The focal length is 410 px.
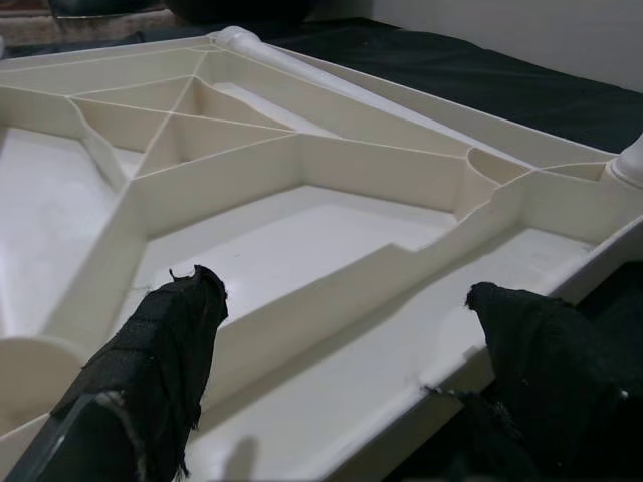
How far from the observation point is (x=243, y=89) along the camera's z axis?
0.432 meters

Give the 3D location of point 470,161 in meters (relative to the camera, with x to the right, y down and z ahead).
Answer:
(0.082, -0.046, 0.233)

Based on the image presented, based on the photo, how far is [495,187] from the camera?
0.670 feet

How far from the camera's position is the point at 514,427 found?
0.269ft

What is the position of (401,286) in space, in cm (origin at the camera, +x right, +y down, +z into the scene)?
(3.3, 2.0, 18.2)

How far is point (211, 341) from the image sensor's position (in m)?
0.095

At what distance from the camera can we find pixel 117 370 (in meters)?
0.062

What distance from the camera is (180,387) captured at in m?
0.075

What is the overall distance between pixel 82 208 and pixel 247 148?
0.337ft

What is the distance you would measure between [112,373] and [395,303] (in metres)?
0.133

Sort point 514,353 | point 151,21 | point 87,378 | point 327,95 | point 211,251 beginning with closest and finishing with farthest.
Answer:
point 87,378, point 514,353, point 211,251, point 327,95, point 151,21

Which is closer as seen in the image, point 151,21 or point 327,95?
point 327,95

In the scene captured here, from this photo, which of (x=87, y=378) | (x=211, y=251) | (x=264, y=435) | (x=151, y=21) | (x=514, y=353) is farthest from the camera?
(x=151, y=21)

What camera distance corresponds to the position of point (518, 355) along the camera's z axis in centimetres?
8.1

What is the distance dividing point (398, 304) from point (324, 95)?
21.8 centimetres

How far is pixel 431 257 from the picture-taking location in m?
0.187

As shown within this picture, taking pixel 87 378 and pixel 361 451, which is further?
pixel 361 451

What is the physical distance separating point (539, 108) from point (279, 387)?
1.236 ft

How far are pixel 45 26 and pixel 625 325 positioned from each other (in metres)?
1.129

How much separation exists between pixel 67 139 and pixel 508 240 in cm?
32.4

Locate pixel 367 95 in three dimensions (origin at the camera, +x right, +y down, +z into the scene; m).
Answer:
(0.032, -0.114, 0.319)

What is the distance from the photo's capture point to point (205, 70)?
1.450ft

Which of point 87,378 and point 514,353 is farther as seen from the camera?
point 514,353
